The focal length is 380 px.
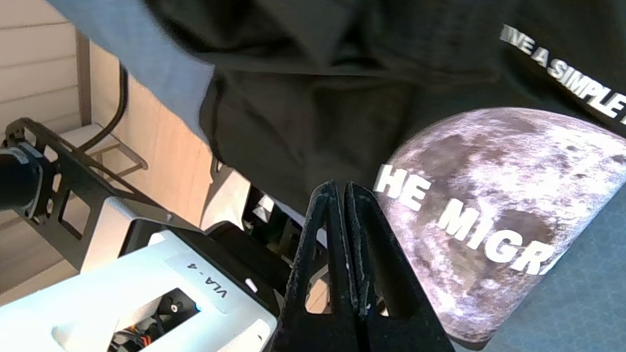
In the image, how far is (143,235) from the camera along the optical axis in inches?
19.67

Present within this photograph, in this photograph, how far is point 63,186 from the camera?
0.548m

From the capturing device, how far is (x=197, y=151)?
1324 millimetres

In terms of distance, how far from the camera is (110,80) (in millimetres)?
1444

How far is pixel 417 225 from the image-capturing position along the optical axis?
0.200 m

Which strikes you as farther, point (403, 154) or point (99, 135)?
point (99, 135)

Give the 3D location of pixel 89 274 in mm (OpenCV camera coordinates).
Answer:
(-223, 98, 374)

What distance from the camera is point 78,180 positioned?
534mm

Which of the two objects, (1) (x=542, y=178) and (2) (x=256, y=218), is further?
(2) (x=256, y=218)

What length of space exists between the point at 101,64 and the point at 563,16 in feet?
5.322

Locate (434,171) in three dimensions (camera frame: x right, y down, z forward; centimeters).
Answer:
(5.8, -0.2, 18.5)

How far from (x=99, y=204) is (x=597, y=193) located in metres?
0.547

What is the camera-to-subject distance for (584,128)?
5.75 inches

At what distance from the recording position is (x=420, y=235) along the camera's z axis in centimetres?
20.1

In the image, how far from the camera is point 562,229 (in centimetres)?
16.4

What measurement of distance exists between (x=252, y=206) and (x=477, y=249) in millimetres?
744

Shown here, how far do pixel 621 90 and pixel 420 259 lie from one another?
11.5 centimetres

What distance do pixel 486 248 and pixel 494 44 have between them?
0.305ft

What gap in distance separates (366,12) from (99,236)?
498 mm

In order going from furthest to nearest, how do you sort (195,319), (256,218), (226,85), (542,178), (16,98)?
(16,98) → (256,218) → (195,319) → (226,85) → (542,178)

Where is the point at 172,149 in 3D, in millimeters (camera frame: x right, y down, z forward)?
(-505, -96, 1378)

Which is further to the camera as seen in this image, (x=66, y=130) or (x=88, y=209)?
(x=66, y=130)

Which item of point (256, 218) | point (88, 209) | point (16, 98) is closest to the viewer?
point (88, 209)
